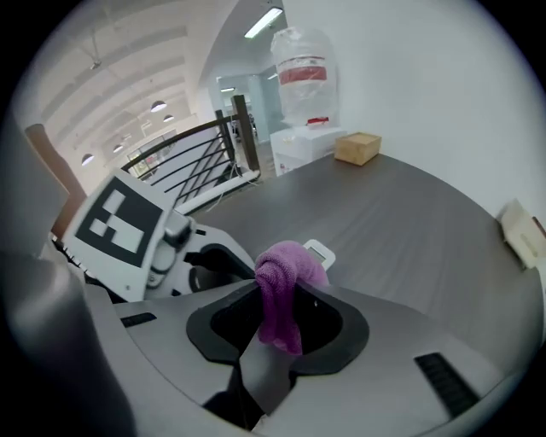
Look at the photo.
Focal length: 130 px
Comparing how far the spot at pixel (258, 247) and the spot at pixel (235, 220) are from the camera, the farther is the spot at pixel (235, 220).
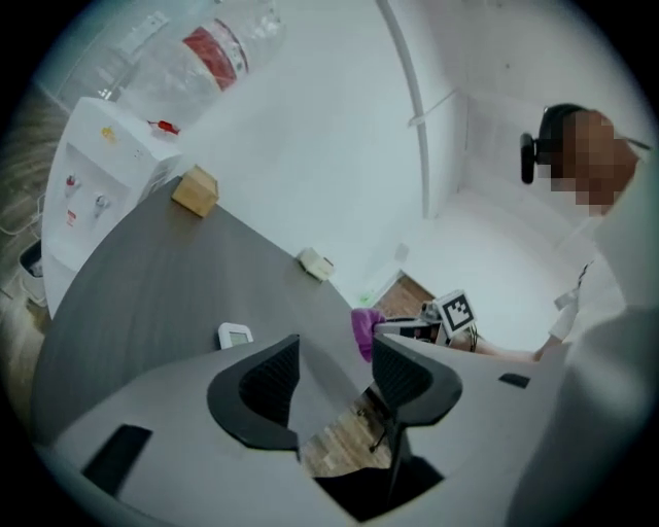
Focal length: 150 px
Comparing how far the spot at pixel (310, 367) and the spot at pixel (320, 198) are from the camera, the farther is the spot at pixel (320, 198).
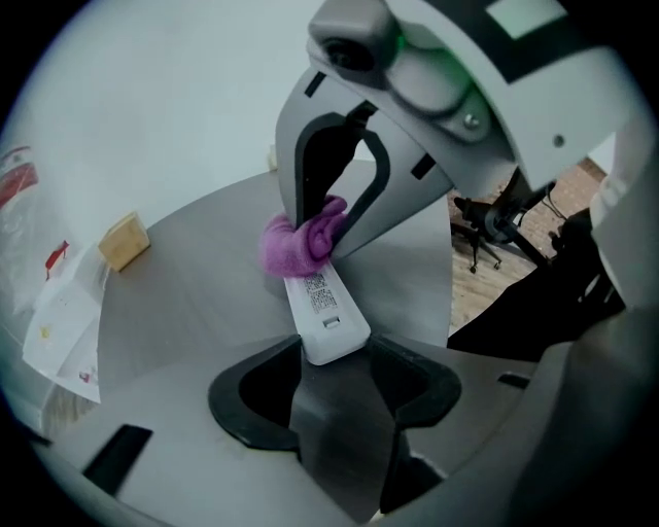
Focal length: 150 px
Comparing how far the spot at pixel (221, 199) and the spot at pixel (476, 269) are from the camera, the farther is the spot at pixel (476, 269).
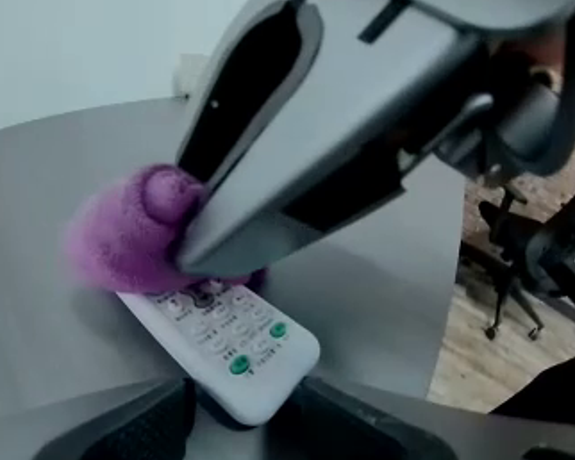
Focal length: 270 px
Comparing how far the spot at pixel (184, 402) and the spot at pixel (243, 266) are from the camera, the farther is the spot at pixel (243, 266).
